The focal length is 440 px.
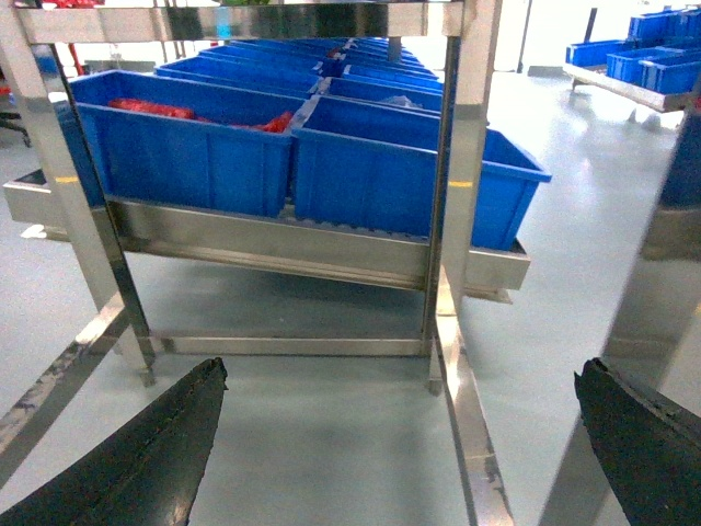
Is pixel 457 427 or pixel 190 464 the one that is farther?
pixel 457 427

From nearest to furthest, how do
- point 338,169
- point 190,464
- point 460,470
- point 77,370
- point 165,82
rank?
point 190,464, point 460,470, point 77,370, point 338,169, point 165,82

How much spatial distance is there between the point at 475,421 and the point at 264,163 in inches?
21.81

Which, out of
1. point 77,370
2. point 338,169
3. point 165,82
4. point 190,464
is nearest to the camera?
point 190,464

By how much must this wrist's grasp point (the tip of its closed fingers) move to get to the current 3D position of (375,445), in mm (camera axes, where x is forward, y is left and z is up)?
(660, -21, -278)

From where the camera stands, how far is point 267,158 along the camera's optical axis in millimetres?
787

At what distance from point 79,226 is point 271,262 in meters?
0.32

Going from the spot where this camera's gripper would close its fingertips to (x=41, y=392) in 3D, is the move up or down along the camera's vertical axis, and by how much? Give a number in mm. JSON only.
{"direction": "down", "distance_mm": 144}

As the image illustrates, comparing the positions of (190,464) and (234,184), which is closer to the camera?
(190,464)

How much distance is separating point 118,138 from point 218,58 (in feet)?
2.86

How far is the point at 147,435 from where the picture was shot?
7.3 centimetres

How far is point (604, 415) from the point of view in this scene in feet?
0.29

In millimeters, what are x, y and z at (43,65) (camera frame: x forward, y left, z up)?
(585, 421, 278)

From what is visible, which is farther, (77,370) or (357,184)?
(357,184)

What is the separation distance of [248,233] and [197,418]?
29.89 inches

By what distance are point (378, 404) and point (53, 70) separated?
2.424 feet

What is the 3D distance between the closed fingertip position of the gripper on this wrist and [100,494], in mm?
61

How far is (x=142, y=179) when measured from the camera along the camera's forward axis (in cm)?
81.9

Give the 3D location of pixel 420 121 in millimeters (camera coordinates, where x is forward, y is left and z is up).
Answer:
(1082, -153, 374)

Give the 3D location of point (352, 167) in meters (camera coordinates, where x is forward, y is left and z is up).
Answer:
(0.799, 0.010, 0.191)

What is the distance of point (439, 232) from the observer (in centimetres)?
73.9

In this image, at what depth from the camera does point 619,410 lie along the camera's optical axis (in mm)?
85

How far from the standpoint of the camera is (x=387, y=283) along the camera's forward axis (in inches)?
34.00

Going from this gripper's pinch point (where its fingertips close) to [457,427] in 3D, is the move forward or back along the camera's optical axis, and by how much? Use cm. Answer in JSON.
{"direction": "forward", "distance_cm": 44.6}

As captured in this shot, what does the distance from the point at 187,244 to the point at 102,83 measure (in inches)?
18.04

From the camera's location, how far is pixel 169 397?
0.274 ft

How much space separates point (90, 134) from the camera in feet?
2.52
